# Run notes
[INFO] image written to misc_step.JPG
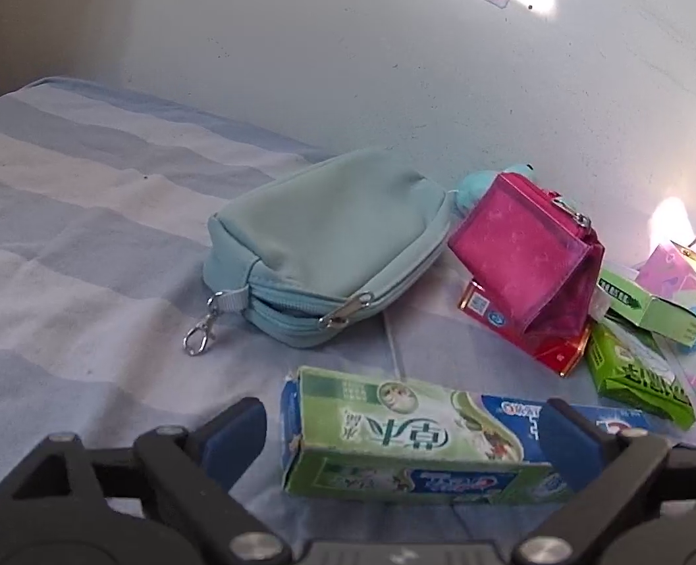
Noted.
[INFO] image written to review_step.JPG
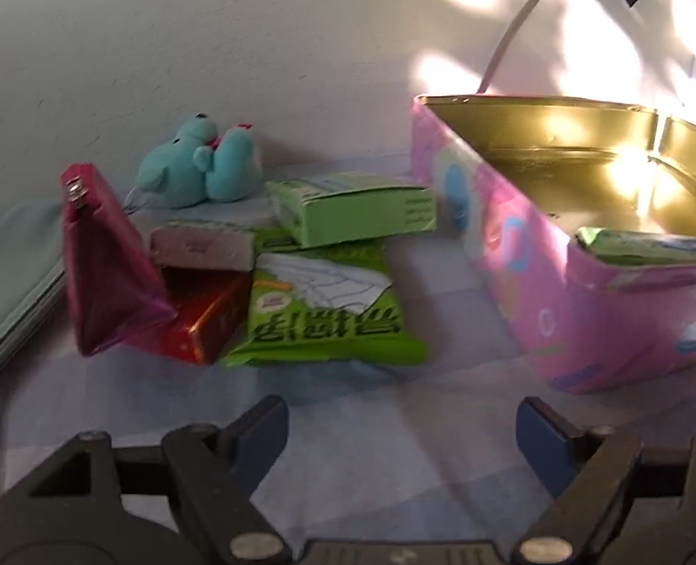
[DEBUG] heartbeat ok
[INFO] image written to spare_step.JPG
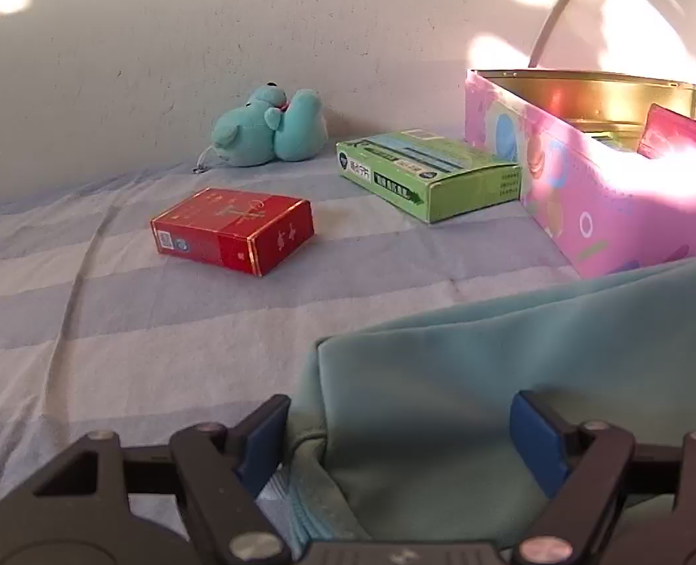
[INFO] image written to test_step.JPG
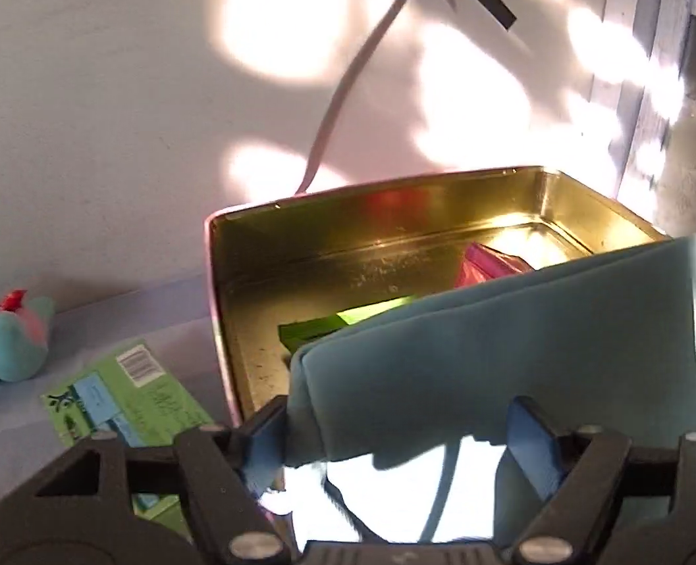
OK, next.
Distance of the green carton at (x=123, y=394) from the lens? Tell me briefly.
Roughly 25.7 centimetres.
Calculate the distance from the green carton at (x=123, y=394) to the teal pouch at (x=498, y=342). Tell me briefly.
Around 21.0 centimetres.
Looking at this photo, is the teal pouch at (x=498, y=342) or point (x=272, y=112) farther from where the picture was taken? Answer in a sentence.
Point (x=272, y=112) is further away.
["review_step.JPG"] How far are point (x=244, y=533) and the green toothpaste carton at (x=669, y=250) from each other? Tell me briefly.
About 20.3 centimetres apart.
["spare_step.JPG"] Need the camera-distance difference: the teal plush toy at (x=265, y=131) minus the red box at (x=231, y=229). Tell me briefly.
By about 14.7 centimetres.
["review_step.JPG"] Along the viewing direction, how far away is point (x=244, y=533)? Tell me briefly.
Estimated at 6.6 centimetres.
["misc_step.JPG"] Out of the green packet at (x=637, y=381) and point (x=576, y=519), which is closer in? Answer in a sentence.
The nearer one is point (x=576, y=519).
